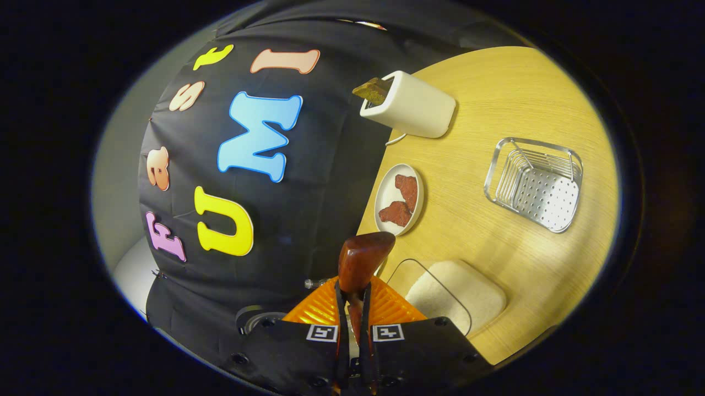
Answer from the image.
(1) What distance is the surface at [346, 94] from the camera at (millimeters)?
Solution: 563 mm
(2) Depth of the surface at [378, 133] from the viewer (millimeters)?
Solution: 648 mm
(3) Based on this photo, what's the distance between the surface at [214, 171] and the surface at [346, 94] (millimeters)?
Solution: 650 mm
